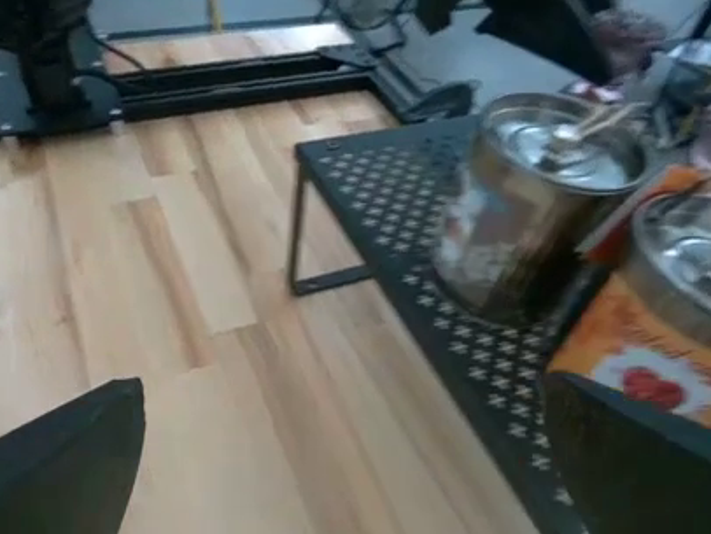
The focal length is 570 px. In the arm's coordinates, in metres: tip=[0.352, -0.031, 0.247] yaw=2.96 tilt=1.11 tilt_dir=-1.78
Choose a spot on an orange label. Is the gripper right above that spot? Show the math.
Orange label: at (626, 351)
Going straight down, the gripper lands: below the picture
Error right in the picture ≈ 0.118 m
Error up in the picture ≈ 0.071 m
Picture right, in the arm's axes = (cos(yaw), sin(yaw)) = (cos(2.96), sin(2.96)) = (-0.984, 0.181)
Picture up, in the arm's axes = (-sin(yaw), cos(yaw)) = (-0.181, -0.984)
Move = error right · picture right + error up · picture up = 0.118 · (-0.984, 0.181) + 0.071 · (-0.181, -0.984) = (-0.129, -0.049) m
Target = tip + move = (0.352, -0.031) + (-0.129, -0.049) = (0.223, -0.080) m
Distance to move = √((-0.129)² + (-0.049)²) = 0.138 m
Lined up (within 0.02 m)? 0.138 ≥ 0.02, so no
